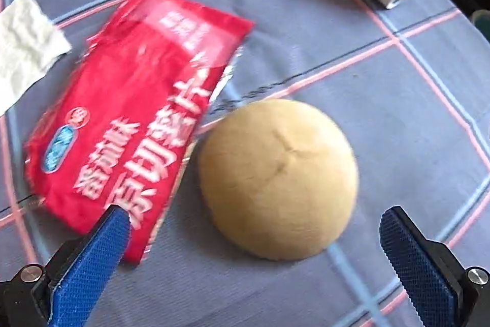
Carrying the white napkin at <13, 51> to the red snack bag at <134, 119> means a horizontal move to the right in the frame.
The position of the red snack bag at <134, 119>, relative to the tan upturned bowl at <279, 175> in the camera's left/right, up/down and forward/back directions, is 85 mm left, 29 mm up and 25 mm forward.
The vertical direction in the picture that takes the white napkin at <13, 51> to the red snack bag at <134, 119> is down.
